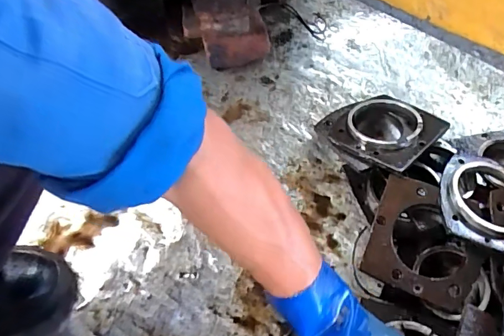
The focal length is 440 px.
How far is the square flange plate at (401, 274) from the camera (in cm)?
60.6
